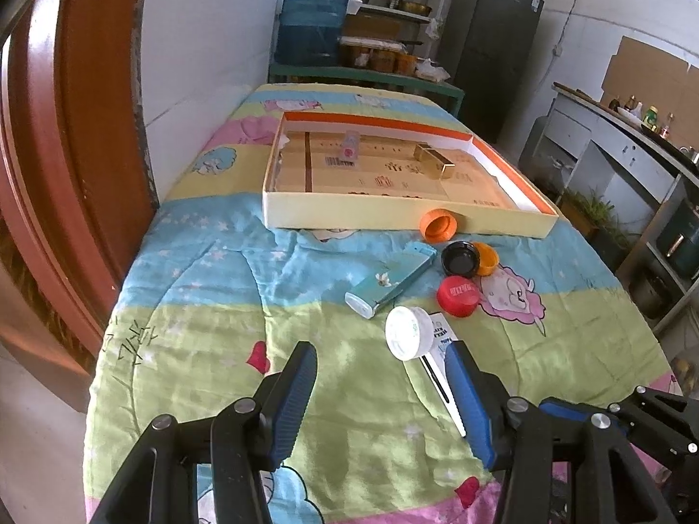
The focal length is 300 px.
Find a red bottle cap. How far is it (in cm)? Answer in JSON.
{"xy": [459, 298], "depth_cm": 19.3}
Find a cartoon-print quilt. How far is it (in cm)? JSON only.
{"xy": [221, 294], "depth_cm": 16.8}
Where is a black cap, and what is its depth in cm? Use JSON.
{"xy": [459, 257], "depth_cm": 22.1}
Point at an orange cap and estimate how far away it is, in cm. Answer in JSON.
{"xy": [437, 226], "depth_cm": 24.9}
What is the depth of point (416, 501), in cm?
10.9
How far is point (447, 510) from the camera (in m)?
0.11
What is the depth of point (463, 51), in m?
1.61
